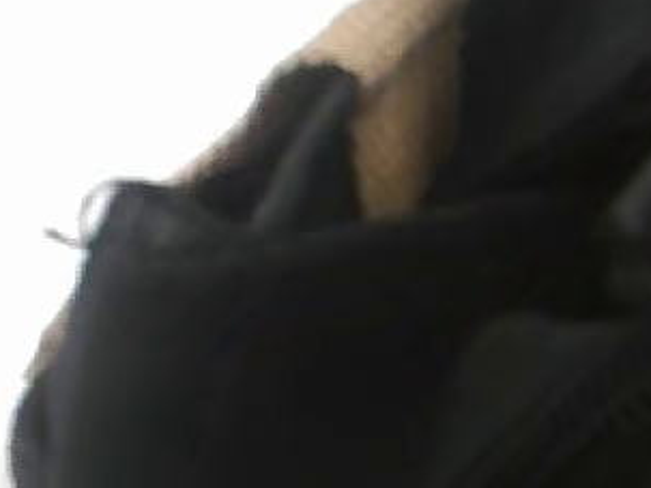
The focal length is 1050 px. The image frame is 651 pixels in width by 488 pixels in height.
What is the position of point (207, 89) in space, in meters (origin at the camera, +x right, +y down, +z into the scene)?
(-0.043, -0.056, 0.392)

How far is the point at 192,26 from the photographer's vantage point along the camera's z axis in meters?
0.418

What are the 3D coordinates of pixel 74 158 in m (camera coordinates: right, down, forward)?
(-0.083, -0.028, 0.362)

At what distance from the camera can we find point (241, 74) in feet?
1.311

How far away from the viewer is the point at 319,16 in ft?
1.409

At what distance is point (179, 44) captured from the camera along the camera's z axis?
1.346ft

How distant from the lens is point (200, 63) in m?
0.403

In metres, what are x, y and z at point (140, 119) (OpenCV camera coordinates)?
(-0.064, -0.043, 0.378)

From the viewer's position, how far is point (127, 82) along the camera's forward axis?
0.392m

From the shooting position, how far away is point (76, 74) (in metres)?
0.393

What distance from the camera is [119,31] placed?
41.3 cm

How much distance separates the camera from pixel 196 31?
0.416m
